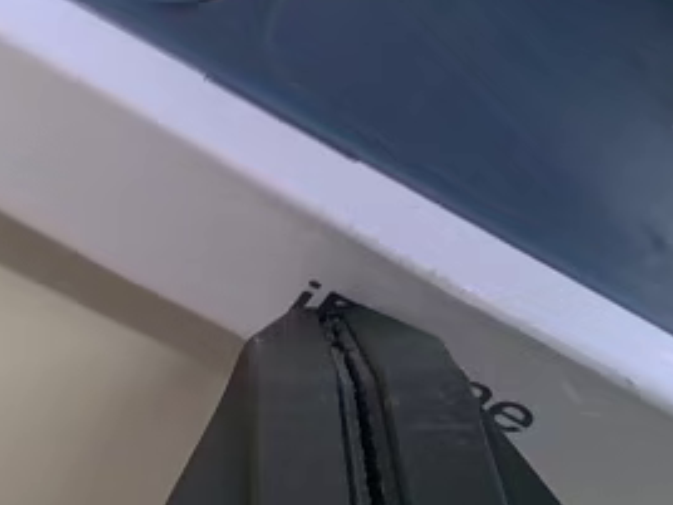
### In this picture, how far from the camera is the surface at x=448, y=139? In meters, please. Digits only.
0.101

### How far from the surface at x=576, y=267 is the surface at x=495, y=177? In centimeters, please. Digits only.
1.2

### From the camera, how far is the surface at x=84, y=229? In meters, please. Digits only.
0.098

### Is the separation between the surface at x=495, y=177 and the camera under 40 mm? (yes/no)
no

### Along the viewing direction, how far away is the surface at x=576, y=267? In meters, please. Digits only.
0.098

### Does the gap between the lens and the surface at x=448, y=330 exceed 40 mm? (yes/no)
yes

